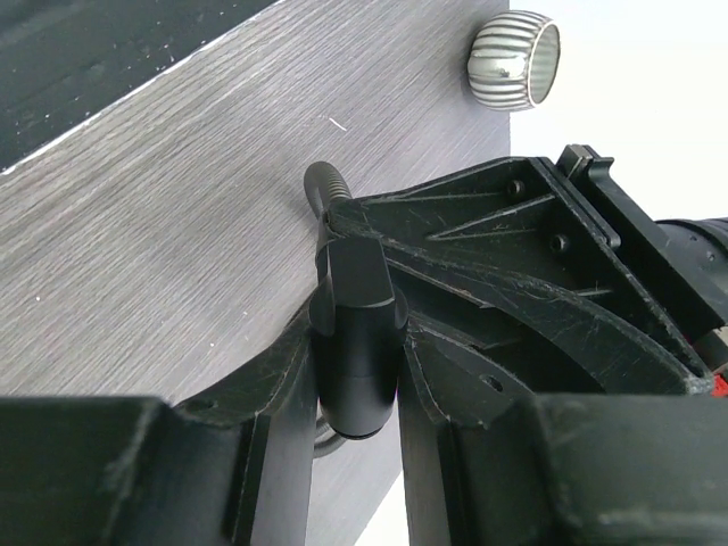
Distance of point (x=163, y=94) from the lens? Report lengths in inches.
about 9.7 inches
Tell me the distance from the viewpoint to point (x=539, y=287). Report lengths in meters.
about 0.132 meters
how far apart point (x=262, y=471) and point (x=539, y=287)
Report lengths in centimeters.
about 9.8 centimeters
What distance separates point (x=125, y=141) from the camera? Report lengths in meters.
about 0.238 meters
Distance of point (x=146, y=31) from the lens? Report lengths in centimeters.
about 22.8 centimeters
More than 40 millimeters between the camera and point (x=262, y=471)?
yes
